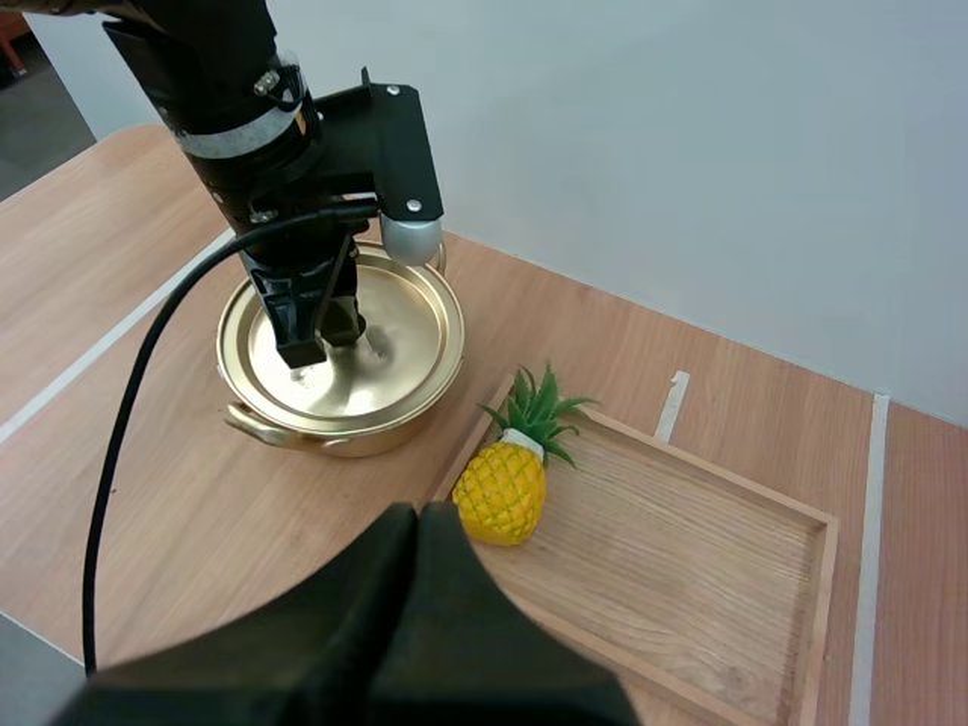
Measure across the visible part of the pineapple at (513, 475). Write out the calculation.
Physical span ≈ 12.3 cm
Edges: (490, 543), (551, 371)
Span in pixels = √((551 - 490)² + (543 - 371)²) = 182 px
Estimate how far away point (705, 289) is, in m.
0.50
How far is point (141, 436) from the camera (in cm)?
43.7
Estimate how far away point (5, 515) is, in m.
0.39
